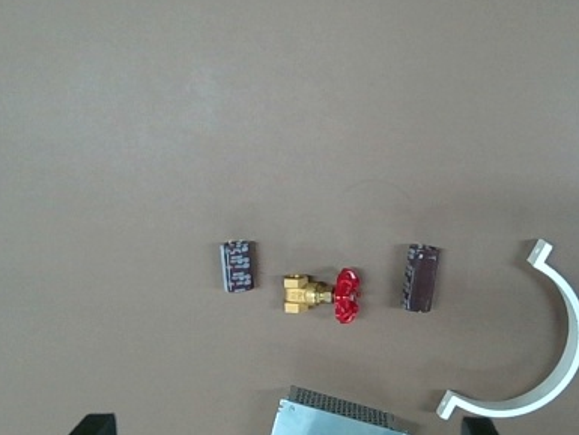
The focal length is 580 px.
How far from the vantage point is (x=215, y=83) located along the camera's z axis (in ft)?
1.878

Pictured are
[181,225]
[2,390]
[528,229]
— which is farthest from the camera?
[2,390]

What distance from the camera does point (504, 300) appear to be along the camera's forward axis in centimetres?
56.1

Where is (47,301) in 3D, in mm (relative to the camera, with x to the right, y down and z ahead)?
(-250, 88, 616)

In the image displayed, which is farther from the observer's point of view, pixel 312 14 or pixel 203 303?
pixel 203 303

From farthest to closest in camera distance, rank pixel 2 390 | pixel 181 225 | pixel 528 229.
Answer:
pixel 2 390 → pixel 181 225 → pixel 528 229

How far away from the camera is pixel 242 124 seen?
0.574m

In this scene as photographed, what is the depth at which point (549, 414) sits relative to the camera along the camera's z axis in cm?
56.7

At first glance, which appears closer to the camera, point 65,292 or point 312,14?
point 312,14

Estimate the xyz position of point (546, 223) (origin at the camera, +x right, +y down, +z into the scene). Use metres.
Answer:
(0.249, 0.006, 0.549)

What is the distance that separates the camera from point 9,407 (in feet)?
2.078

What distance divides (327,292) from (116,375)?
0.243m

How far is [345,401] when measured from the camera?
1.932ft

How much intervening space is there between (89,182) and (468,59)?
15.36 inches

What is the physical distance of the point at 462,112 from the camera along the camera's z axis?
0.548 metres

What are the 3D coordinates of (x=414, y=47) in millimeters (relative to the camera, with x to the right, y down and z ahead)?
(118, -160, 547)

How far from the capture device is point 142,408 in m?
0.617

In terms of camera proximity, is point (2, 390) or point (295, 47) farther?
point (2, 390)

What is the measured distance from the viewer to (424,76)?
1.799 ft

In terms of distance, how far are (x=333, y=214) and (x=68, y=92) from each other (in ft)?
0.945

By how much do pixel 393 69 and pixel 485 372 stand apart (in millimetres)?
312

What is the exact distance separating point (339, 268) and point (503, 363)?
190mm

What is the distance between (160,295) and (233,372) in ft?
0.358
